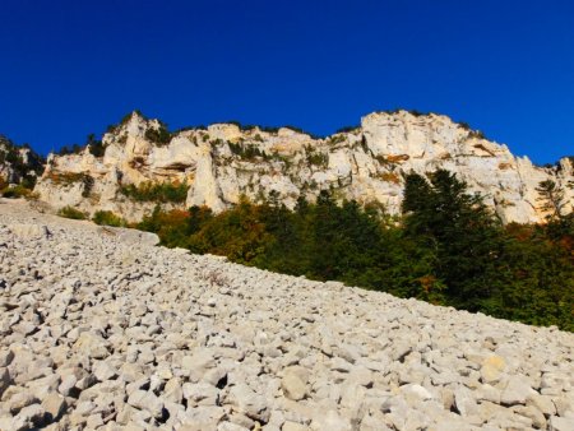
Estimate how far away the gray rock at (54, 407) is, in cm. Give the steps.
Endpoints: (44, 397), (61, 415)
Physical span ≈ 23.1 cm
Span in pixels = √((61 − 44)² + (415 − 397)²) = 25 px
Focal length ≈ 430 px
Depth = focal length × physical span / span in pixels = 430 × 23.1 / 25 = 397.3 cm
